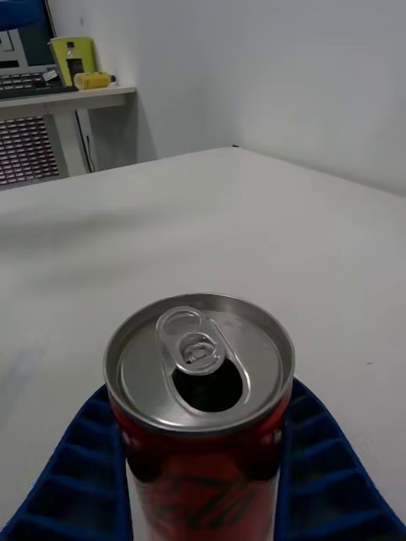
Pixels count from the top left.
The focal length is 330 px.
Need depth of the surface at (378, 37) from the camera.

Around 17.0 inches.

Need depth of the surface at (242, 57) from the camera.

Around 27.2 inches.

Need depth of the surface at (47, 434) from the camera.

Around 7.4 inches.

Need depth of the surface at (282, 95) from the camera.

Around 24.4 inches.

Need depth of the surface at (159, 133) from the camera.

Around 49.2 inches.

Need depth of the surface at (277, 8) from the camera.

Around 22.3 inches.

